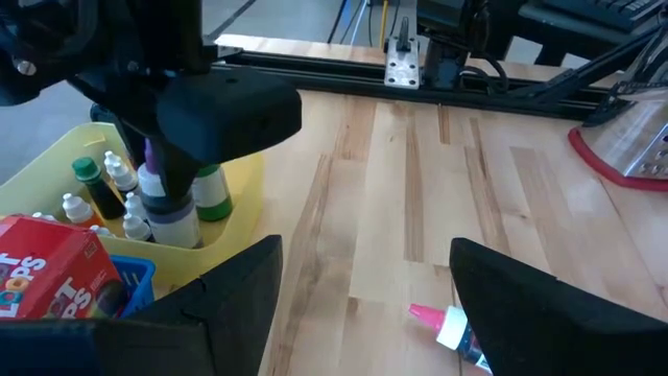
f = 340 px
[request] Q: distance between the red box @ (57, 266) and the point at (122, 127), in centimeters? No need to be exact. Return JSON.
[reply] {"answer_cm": 10}
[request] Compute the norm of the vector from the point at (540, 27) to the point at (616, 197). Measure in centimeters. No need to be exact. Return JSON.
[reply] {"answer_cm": 41}
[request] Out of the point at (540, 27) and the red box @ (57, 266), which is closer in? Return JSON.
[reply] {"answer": "red box @ (57, 266)"}
